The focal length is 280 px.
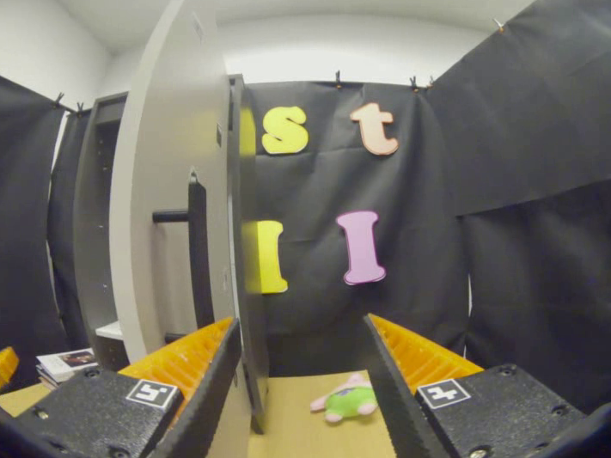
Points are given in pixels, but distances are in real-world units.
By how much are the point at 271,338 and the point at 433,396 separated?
34.31 inches

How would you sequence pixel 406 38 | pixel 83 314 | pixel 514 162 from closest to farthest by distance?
pixel 83 314
pixel 514 162
pixel 406 38

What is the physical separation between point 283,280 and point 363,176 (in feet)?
1.595

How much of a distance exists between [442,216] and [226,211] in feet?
2.499

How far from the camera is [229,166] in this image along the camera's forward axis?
18.50 inches

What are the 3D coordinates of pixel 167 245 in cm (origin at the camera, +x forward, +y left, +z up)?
(18.6, 10.2, -1.5)

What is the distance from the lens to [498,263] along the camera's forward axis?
0.722 metres

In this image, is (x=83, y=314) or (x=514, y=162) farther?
(x=514, y=162)

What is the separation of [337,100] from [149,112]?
3.340 feet

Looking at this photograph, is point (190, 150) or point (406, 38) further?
point (406, 38)

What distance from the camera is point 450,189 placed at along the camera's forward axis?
0.899 meters

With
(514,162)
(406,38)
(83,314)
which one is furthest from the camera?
(406,38)

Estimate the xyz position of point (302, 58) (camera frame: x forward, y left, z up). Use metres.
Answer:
(1.271, 0.013, 1.082)

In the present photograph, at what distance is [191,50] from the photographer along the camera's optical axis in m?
0.217

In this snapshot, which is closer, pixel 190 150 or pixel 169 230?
pixel 169 230

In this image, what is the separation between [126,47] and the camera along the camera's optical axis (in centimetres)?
127.5

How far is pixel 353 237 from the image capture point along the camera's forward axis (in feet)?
2.918

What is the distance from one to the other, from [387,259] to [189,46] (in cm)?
86.5

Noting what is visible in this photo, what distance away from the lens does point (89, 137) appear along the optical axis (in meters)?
0.434

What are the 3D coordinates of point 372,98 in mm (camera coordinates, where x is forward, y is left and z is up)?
(978, -278, 598)

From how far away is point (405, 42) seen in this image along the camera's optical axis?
1278 mm

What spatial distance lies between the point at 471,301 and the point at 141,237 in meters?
1.041

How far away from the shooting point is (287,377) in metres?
0.817
